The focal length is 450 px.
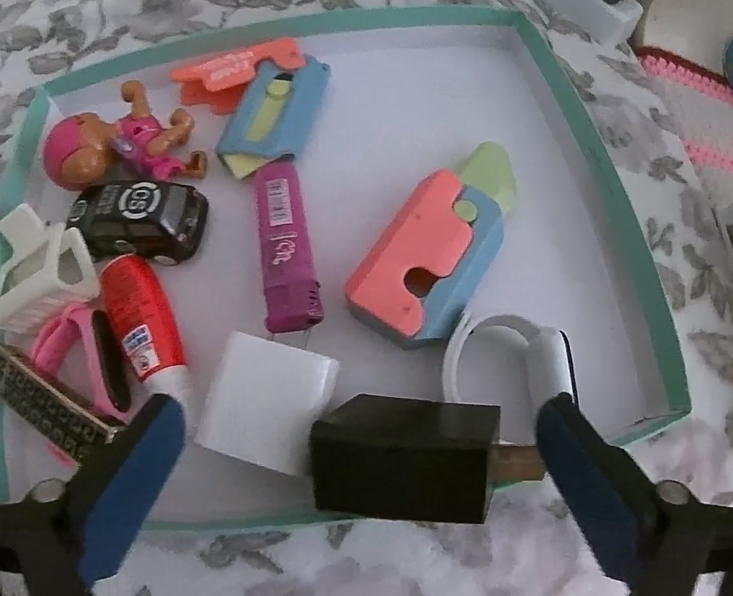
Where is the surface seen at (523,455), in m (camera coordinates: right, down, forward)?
(0.048, 0.048, 0.123)

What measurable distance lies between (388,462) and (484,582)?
85 millimetres

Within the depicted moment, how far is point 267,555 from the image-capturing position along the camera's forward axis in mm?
149

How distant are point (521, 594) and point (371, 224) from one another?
17.1 centimetres

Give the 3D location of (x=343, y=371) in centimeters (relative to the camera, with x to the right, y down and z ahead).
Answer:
(-0.9, 2.9, 17.1)

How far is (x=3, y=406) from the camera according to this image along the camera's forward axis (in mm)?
147

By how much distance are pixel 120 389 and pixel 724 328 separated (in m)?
0.29

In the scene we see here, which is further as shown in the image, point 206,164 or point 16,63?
point 16,63

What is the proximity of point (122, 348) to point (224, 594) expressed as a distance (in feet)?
0.35

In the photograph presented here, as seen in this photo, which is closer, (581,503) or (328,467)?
(581,503)

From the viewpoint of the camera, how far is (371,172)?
0.657ft

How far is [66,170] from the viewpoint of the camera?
164mm

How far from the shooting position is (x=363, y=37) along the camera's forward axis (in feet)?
0.71

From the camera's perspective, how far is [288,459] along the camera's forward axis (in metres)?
0.14

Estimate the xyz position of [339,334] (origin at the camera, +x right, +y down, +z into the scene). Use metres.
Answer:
(-0.011, 0.014, 0.176)

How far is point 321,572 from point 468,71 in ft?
0.84

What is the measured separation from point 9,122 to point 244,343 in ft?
0.85

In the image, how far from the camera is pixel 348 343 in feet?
0.57

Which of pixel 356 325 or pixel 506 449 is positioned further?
pixel 356 325

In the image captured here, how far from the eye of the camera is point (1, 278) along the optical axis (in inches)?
6.07

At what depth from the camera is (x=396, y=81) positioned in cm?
22.0

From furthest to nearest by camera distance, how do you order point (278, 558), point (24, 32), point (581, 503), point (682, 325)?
point (24, 32), point (682, 325), point (278, 558), point (581, 503)

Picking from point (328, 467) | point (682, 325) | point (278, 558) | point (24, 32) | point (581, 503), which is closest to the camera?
point (581, 503)
